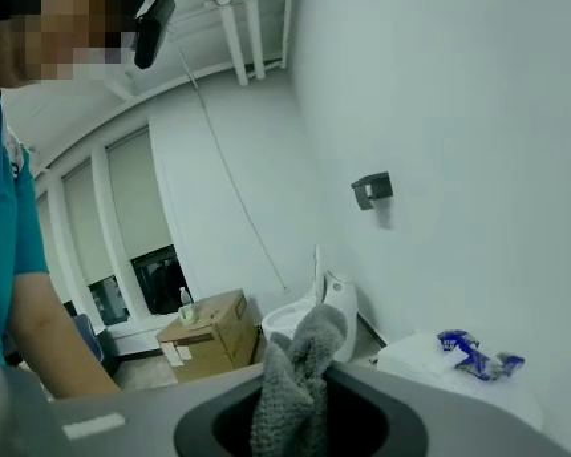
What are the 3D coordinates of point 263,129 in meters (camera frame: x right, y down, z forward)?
(-0.228, -0.977, 1.927)

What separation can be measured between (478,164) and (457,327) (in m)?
0.499

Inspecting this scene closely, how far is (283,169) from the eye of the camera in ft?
6.320

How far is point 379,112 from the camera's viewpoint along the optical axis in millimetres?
691

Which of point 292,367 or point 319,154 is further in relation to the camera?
point 319,154

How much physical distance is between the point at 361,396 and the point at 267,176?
1.968 m

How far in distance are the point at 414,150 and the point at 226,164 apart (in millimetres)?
1730

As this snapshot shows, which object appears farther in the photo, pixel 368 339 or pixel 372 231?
pixel 368 339

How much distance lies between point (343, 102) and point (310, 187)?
98.7 centimetres

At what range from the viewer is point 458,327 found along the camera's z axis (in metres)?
0.439

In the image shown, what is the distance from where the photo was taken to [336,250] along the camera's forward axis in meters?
1.862

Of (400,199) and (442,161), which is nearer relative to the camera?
(442,161)

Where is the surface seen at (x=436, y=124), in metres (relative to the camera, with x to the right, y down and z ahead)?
(0.395, -0.303, 0.433)

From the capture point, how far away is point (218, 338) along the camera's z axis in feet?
3.573

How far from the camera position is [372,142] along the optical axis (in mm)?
808

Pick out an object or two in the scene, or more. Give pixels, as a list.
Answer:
- grey cloth (290,431)

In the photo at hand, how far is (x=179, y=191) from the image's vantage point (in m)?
1.929

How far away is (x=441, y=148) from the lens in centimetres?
43.8
